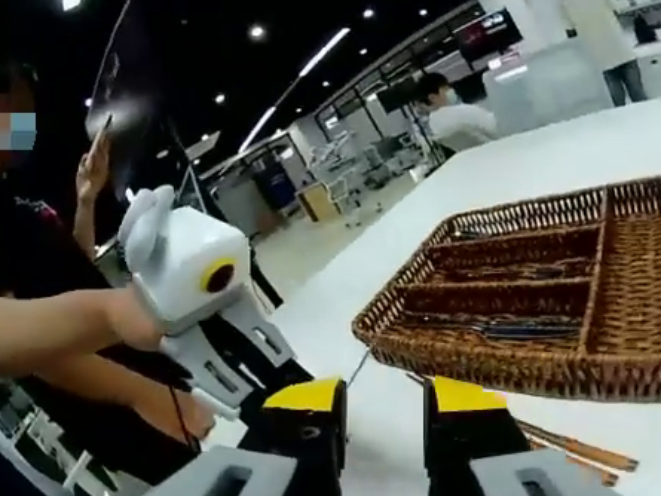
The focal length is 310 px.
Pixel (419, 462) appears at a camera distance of 14.7 cm.
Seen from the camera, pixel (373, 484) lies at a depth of 14.0 cm.
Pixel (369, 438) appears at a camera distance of 15.5 cm.
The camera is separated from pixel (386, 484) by 14.0 cm.
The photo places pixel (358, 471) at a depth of 14.5 cm.
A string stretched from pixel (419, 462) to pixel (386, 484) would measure 2.4 cm.
